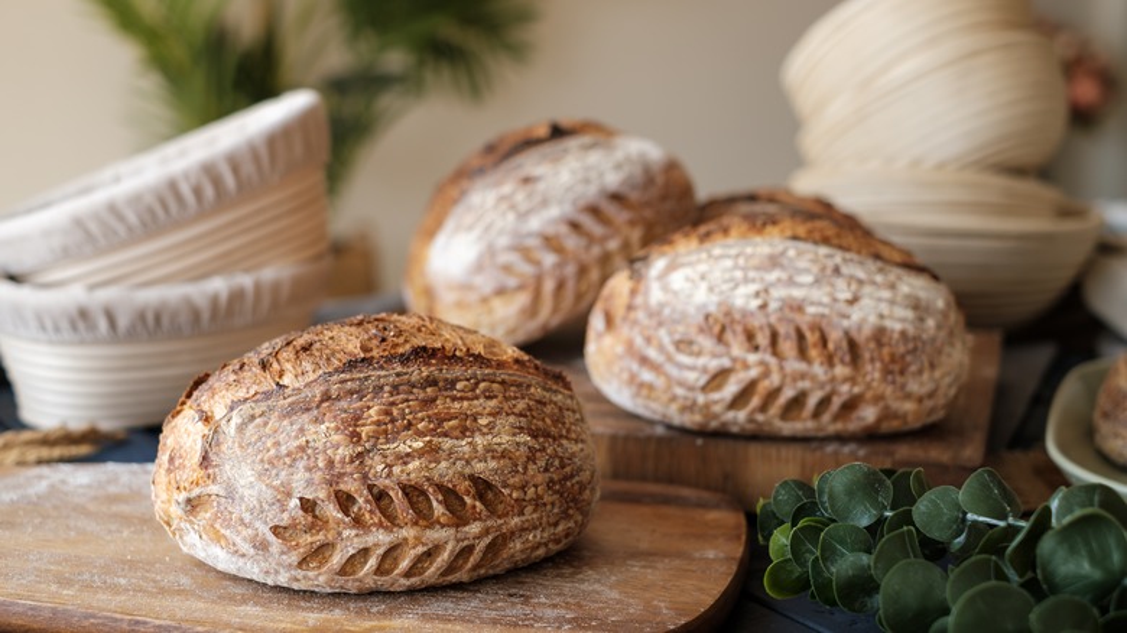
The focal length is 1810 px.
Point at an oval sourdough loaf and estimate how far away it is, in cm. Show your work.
Pixel: (374, 458)
Opposite edges: (158, 467), (591, 450)
Apparent size = √((591 - 158)² + (467 - 450)²) = 433 px
True size ≈ 23.0 cm
Depth = focal length × true size / apparent size = 1810 × 23.0 / 433 = 96.1 cm
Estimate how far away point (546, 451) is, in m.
0.984
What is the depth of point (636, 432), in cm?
117.5
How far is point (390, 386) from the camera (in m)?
0.968
